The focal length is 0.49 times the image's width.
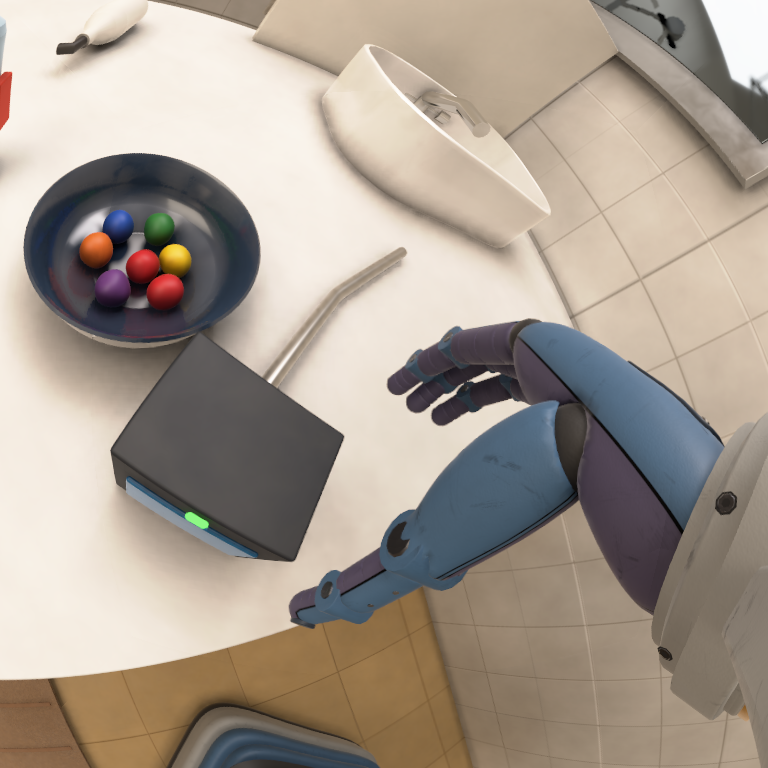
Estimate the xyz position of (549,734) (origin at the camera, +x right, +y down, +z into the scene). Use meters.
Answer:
(0.546, 1.156, 0.753)

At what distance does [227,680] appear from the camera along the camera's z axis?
0.703 metres

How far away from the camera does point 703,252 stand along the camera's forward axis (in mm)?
571

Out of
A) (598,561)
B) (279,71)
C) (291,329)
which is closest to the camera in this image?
(291,329)

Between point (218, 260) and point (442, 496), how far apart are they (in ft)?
0.835

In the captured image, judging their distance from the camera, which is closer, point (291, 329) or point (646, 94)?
point (291, 329)

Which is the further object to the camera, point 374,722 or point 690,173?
point 374,722

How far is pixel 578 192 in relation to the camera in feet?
2.598

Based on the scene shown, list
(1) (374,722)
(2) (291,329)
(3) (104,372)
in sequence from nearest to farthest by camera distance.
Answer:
(3) (104,372) < (2) (291,329) < (1) (374,722)

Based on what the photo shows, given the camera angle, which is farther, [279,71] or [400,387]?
[279,71]

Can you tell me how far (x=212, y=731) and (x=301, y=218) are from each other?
1.030 meters

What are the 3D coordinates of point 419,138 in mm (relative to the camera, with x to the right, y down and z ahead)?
(46, -321, 414)

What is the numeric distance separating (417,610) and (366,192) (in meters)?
1.280

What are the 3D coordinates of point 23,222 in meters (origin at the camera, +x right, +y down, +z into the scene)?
(-0.277, -0.124, 0.171)

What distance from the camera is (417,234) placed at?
50.5 centimetres

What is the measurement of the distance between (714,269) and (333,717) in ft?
5.086

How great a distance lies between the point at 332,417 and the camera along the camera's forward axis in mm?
297

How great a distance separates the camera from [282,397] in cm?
17.3

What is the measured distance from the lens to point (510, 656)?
0.916 m

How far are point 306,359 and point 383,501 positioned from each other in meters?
0.133

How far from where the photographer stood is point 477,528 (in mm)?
85

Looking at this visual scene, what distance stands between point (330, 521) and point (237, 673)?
0.888 meters

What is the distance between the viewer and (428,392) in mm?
221
